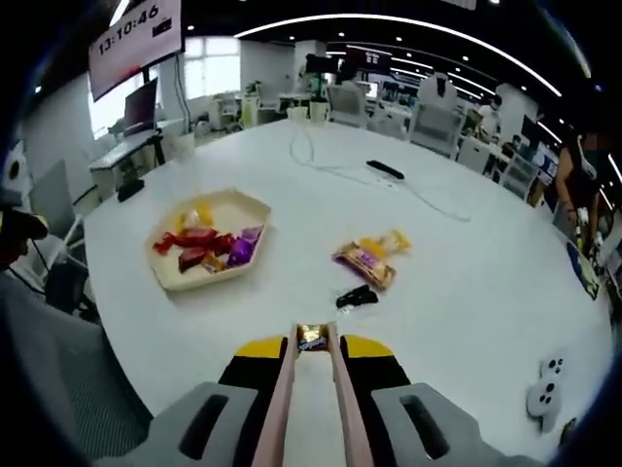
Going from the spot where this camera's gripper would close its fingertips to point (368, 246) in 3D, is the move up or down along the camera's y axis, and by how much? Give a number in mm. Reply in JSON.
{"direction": "up", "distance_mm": 48}

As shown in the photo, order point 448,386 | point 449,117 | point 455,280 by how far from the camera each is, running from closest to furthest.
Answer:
point 448,386
point 455,280
point 449,117

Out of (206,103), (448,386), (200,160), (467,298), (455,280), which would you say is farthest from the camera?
(206,103)

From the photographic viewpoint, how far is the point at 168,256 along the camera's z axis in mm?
261

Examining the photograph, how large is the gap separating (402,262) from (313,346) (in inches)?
8.69

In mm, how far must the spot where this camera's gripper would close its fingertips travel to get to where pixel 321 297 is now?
115

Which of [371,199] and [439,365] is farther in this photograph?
[371,199]

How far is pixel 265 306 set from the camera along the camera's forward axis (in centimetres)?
22.7

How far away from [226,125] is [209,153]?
4.212 metres

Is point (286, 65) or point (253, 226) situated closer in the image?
point (253, 226)

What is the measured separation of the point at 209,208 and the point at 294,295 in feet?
0.757

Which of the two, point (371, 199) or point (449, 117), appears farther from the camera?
point (449, 117)

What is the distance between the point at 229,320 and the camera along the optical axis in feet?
0.689

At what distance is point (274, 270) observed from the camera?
0.875 feet

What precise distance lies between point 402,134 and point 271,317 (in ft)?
6.140

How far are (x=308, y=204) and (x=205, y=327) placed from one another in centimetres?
27.4

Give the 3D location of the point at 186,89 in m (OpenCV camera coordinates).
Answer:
(-2.795, -3.316, 2.874)

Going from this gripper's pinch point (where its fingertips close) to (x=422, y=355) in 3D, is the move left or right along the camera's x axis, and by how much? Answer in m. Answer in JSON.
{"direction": "right", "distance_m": 0.112}

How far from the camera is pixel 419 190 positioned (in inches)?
18.43

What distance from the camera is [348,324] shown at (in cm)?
21.8

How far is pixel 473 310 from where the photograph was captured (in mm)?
224

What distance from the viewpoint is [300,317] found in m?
0.221

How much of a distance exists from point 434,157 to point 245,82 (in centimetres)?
534.8

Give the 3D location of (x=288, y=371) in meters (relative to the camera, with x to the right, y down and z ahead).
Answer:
(-0.010, 0.050, 0.067)

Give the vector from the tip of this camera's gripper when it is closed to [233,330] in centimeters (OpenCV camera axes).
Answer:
(-10.1, 4.4, 7.4)

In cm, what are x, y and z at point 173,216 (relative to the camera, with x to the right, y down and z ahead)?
(-25.0, -4.4, 30.1)

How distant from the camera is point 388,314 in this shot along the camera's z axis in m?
0.227
